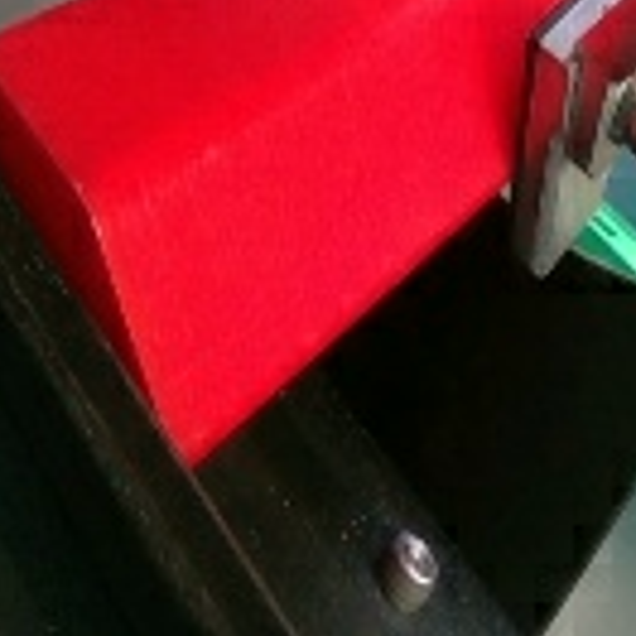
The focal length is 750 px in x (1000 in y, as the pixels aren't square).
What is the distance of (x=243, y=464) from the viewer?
0.136m

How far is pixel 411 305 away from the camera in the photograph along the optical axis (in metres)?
0.163

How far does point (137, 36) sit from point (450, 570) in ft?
0.326

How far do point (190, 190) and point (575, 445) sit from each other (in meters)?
0.093

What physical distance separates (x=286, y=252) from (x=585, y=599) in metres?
0.140

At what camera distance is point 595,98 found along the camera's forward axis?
0.102 meters

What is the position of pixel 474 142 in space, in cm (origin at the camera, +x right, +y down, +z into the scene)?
(2.4, -2.0, 11.1)

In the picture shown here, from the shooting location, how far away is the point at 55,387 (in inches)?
3.01

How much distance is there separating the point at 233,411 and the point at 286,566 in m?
0.034

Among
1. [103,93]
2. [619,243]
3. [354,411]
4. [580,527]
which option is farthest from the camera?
[619,243]

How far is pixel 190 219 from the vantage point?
0.279 ft

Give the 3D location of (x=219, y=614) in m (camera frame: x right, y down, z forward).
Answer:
(-0.008, 0.019, 0.066)

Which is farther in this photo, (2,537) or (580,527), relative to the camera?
(580,527)

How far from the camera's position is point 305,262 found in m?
0.098

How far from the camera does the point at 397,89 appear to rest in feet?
0.322

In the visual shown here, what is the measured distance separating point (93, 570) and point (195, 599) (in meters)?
0.048

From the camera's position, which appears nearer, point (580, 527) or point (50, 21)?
point (50, 21)

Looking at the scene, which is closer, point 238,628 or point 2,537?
point 238,628

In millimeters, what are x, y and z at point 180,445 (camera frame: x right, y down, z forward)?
(-16, 12, 95)

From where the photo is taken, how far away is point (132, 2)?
0.096m

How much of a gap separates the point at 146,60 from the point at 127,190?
0.016m

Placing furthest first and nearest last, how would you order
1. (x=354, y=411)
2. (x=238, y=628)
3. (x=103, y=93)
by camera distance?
(x=354, y=411), (x=103, y=93), (x=238, y=628)

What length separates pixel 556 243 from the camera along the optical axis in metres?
0.122
